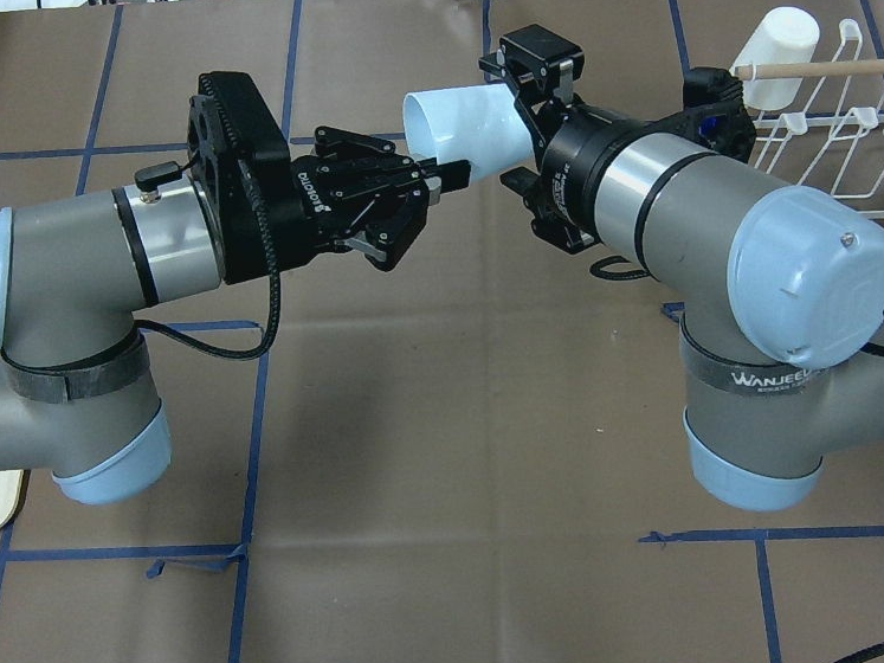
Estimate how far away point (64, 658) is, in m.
0.765
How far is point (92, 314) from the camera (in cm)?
48.4
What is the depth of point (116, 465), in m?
0.526
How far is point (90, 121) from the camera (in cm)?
103.1
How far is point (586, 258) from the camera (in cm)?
90.6
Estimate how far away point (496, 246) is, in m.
0.917
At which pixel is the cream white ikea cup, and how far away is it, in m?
(786, 34), 0.817 m
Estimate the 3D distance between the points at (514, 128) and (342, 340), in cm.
36.0
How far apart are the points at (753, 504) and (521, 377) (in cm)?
40.4
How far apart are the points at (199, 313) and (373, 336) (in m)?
0.196
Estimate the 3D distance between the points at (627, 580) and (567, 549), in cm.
6.1
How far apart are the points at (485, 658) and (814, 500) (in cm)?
34.4
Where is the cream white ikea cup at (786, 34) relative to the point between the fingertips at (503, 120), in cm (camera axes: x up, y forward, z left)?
13.3, 19.6, -28.6
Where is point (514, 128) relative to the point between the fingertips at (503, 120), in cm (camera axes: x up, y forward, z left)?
-1.0, -1.7, -0.7
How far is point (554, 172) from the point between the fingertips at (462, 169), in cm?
11.1
